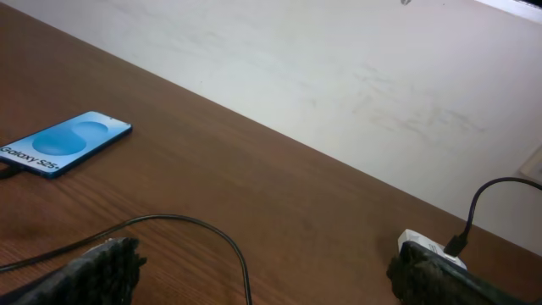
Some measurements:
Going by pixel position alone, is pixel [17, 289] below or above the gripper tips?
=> below
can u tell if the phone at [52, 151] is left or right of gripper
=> left
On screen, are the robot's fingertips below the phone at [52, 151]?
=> yes
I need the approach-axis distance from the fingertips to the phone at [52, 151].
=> 0.238 meters
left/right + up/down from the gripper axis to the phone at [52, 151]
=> left: 0.274 meters, down: 0.071 meters
